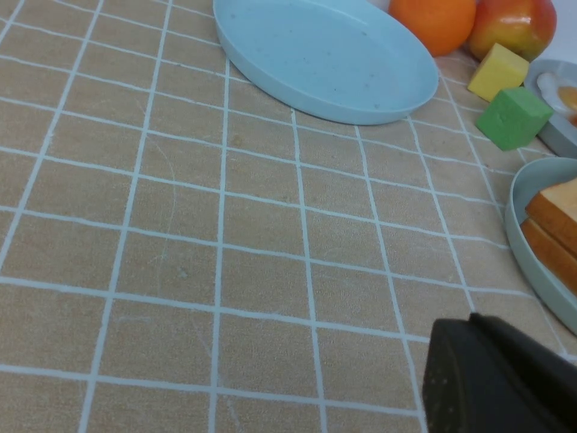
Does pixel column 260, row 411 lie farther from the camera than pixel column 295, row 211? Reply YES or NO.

NO

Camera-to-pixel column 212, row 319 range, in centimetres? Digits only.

24.0

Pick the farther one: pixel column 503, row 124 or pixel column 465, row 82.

pixel column 465, row 82

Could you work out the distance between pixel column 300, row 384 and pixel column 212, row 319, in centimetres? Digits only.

4.7

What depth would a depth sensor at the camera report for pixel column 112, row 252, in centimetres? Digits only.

24.7

